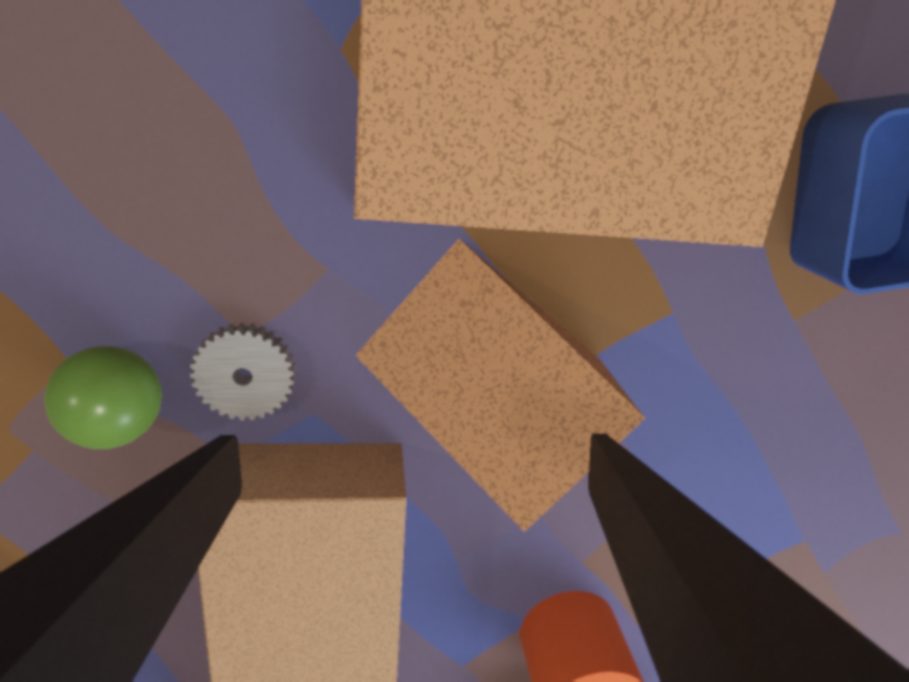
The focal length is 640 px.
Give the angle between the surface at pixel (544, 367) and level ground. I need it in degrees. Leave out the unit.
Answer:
31
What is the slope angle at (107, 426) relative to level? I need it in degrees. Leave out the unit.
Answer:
22
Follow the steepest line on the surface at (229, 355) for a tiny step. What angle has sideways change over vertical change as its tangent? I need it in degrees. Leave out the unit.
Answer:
90
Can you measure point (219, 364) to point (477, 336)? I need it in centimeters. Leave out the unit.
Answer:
11
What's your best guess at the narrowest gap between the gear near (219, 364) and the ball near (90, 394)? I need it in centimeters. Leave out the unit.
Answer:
1
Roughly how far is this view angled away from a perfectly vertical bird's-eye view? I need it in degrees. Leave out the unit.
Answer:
25
